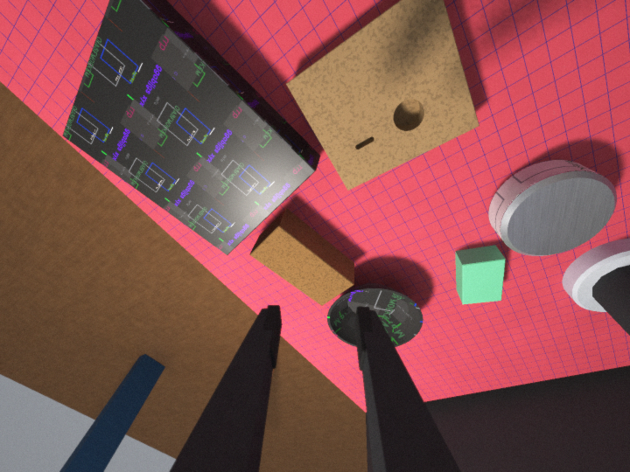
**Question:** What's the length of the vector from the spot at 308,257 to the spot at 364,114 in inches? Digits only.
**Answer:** 5.7

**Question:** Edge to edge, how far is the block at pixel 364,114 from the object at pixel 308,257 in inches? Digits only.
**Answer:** 2.7

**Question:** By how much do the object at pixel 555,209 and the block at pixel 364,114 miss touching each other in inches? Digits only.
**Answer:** 2.7

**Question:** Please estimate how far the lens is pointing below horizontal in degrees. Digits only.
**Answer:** 55

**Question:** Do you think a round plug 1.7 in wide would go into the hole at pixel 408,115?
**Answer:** no

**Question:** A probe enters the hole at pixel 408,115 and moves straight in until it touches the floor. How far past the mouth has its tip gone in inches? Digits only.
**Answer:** 0.7

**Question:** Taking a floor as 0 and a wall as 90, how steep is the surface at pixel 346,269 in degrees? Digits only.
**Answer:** 90

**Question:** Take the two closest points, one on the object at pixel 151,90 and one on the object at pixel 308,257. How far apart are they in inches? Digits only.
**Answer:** 0.6

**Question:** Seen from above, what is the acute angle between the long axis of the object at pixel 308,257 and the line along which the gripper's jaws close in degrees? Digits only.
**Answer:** 42

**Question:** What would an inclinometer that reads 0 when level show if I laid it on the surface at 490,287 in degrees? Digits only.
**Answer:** 0

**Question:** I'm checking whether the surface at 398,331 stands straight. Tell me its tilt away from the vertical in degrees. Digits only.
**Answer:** 36

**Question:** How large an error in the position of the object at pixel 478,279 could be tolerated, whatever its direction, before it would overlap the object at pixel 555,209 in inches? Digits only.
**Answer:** 0.5

